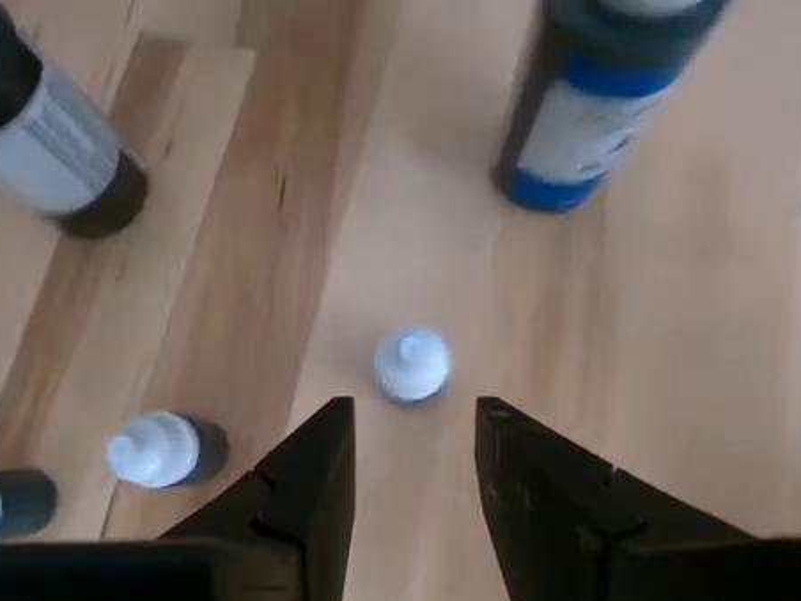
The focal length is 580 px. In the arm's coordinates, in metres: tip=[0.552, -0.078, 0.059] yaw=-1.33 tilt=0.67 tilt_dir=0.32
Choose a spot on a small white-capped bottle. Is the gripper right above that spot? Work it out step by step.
Small white-capped bottle: at (412, 362)
Spot straight below the gripper: (414, 445)
Offset right in the image ≈ -0.002 m
Offset up in the image ≈ 0.014 m
Image right, in the arm's axes = (cos(yaw), sin(yaw)) = (cos(-1.33), sin(-1.33)) = (0.238, -0.971)
Image up, in the arm's axes = (-sin(yaw), cos(yaw)) = (0.971, 0.238)
Move = offset right * image right + offset up * image up = -0.002 * (0.238, -0.971) + 0.014 * (0.971, 0.238) = (0.013, 0.005) m
Goal = tip + move = (0.552, -0.078) + (0.013, 0.005) = (0.565, -0.073) m
Distance to move = sqrt(0.013^2 + 0.005^2) = 0.014 m
Lined up (within 0.02 m)? 0.014 < 0.02, so yes
